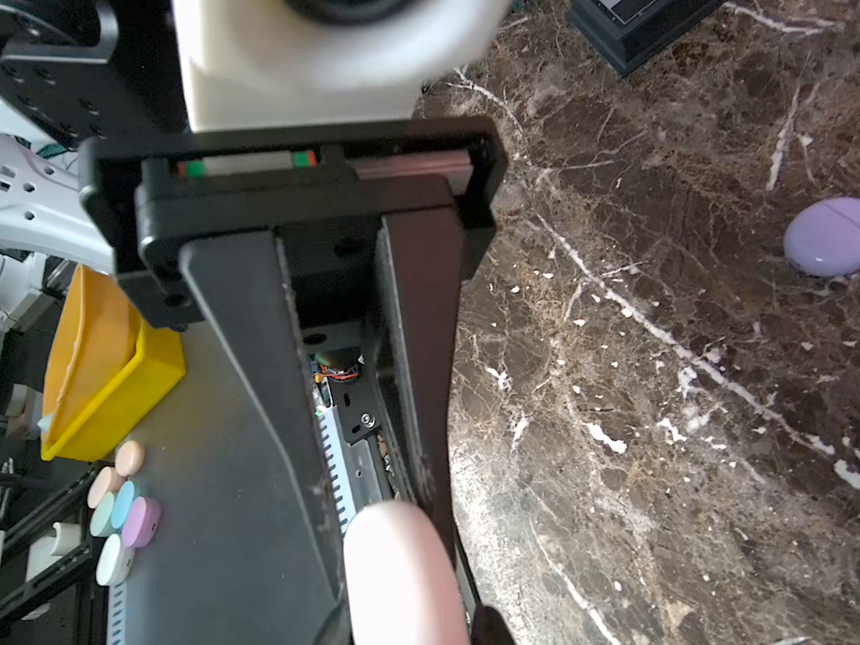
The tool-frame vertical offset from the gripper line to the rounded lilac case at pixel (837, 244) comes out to 3 centimetres up.
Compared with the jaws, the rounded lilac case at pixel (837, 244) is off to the right.
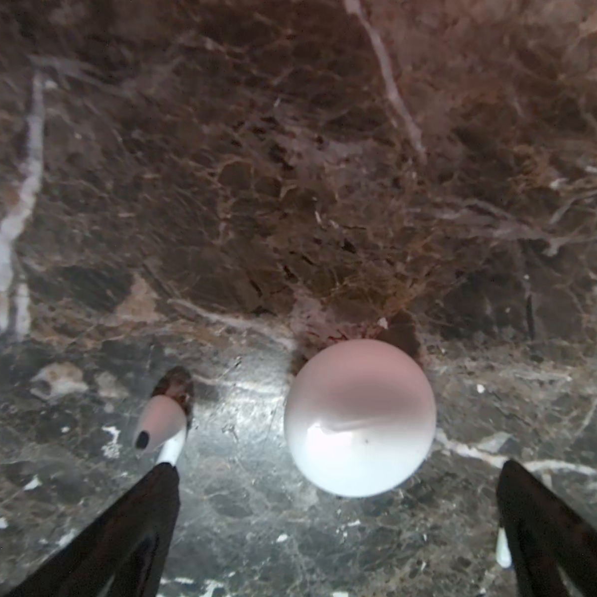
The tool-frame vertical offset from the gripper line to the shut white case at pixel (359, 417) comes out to 1 centimetre up.
